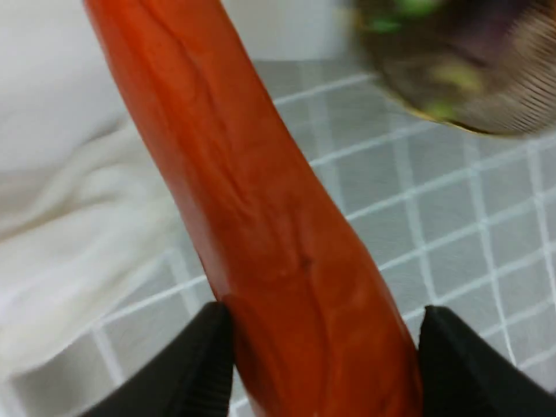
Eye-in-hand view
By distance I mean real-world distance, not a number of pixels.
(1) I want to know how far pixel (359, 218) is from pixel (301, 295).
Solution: It comes to 20.6 centimeters.
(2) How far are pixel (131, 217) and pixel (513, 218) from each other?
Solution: Roughly 24.2 centimeters.
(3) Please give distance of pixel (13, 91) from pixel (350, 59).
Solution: Approximately 16.6 centimeters.
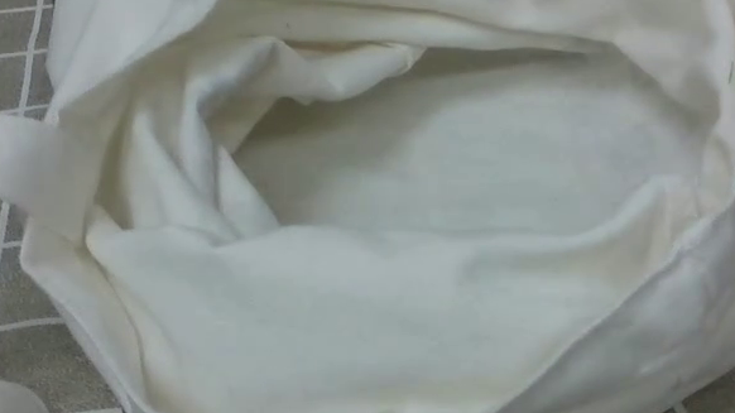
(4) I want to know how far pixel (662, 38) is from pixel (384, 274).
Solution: It comes to 12.4 centimeters.
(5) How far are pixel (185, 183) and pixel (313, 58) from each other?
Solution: Roughly 8.2 centimeters.
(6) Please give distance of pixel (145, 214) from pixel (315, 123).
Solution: Approximately 10.9 centimeters.
